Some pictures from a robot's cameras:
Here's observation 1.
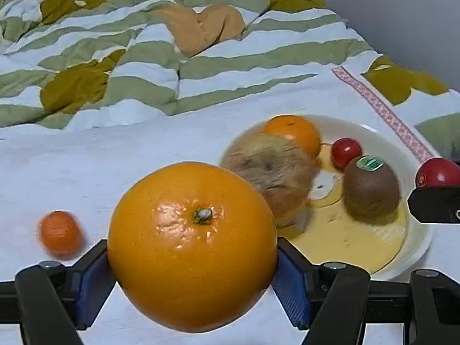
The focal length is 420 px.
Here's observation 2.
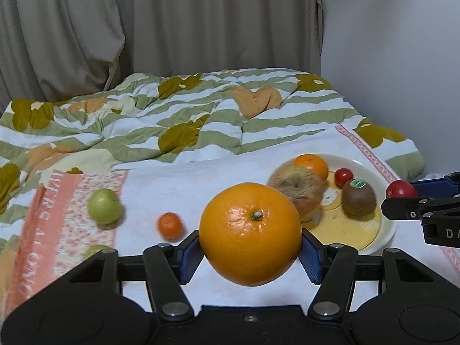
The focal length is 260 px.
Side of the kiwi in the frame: right.
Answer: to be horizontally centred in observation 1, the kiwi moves left.
